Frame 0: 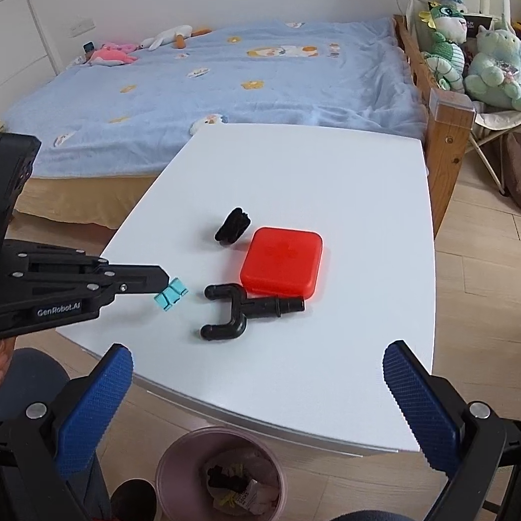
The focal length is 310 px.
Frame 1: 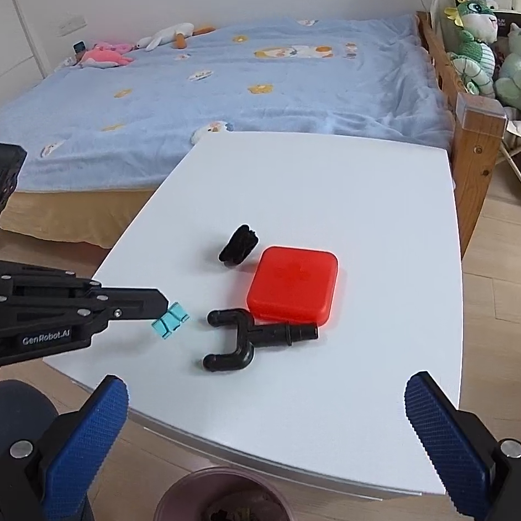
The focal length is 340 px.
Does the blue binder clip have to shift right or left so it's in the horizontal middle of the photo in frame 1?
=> right
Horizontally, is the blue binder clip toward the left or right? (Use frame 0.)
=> left
